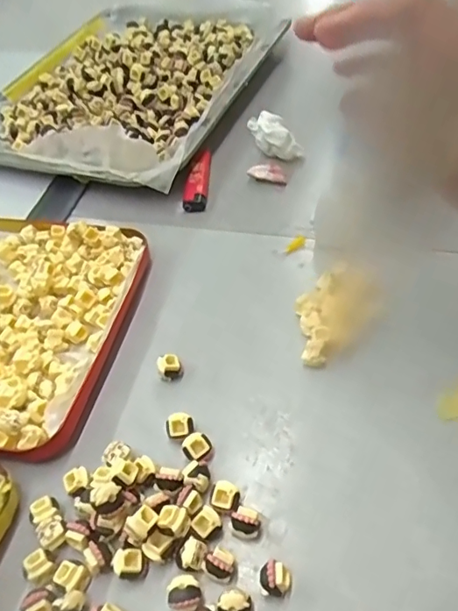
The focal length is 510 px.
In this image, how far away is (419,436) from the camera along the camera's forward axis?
0.30 meters

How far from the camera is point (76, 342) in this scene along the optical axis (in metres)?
0.36

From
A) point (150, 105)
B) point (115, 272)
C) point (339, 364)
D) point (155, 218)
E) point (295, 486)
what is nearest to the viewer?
point (295, 486)

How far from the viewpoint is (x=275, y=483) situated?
286mm

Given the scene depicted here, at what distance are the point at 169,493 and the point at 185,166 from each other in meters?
0.29

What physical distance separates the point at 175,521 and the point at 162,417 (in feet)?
0.25

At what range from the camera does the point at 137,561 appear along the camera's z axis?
25.6 cm

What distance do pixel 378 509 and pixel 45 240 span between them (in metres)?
0.33

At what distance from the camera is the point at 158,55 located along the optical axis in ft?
2.01

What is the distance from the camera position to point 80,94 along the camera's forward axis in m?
0.58

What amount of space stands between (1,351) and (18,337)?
1.6 centimetres

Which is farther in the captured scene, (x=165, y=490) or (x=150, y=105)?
(x=150, y=105)

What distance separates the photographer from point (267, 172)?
0.47 meters

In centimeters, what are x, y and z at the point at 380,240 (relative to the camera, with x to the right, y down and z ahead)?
(12.2, -5.1, 41.3)

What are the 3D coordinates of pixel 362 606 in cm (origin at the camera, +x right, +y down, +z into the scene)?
(6.6, 14.9, 23.9)

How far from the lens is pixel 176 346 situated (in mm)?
361

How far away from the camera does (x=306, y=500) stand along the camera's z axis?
0.28m

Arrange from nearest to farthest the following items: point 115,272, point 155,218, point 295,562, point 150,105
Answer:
point 295,562 → point 115,272 → point 155,218 → point 150,105

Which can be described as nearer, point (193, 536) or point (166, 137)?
point (193, 536)

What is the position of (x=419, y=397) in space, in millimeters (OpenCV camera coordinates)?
(119, 58, 313)

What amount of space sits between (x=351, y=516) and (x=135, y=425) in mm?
141

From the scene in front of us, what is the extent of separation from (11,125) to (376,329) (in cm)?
44.1

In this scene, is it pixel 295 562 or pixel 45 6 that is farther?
pixel 45 6
